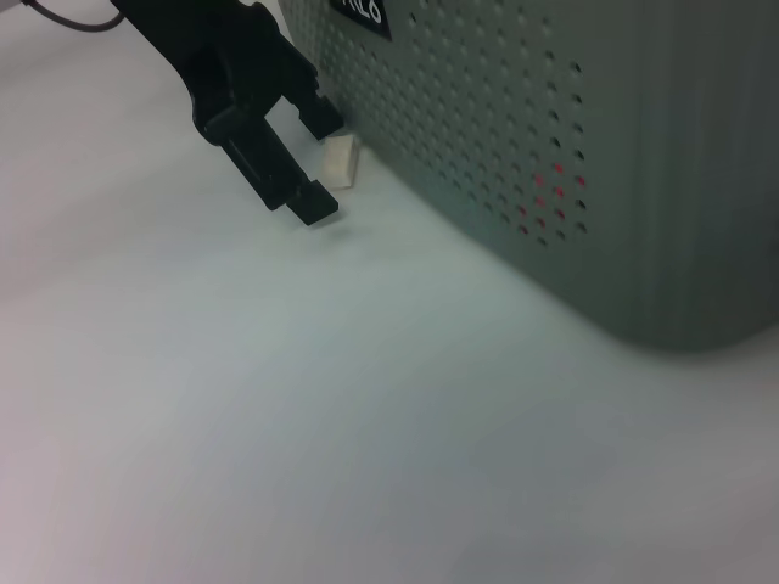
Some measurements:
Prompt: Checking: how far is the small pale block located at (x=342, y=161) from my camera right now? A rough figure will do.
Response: It's about 39 cm away.

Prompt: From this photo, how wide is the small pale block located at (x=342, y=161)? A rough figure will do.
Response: Just about 2 cm.

